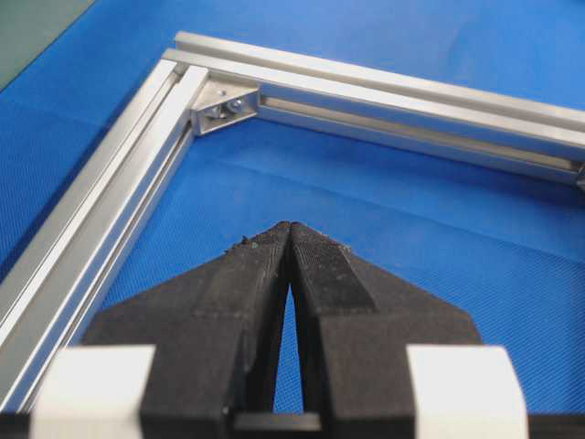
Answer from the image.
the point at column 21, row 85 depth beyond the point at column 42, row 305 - 11.8 centimetres
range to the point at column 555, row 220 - 29.2 centimetres
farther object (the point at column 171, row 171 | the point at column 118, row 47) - the point at column 118, row 47
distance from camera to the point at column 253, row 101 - 32.5 centimetres
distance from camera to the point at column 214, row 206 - 29.1 centimetres
